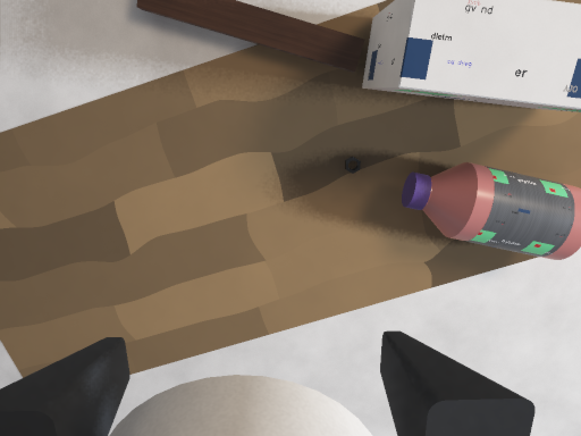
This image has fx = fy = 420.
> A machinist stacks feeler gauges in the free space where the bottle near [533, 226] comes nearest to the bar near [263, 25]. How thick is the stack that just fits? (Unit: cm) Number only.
9.5
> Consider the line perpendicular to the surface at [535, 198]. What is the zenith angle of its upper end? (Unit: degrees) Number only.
36
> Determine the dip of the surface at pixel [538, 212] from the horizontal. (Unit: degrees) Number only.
16
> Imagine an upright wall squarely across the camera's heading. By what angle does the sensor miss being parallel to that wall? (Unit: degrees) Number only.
73
